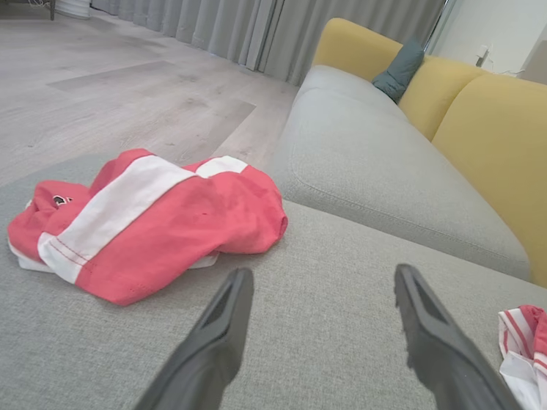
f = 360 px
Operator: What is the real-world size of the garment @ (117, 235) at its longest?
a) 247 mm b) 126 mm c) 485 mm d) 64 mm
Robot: a)
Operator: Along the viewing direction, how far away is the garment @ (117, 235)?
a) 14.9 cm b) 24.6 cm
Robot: b)
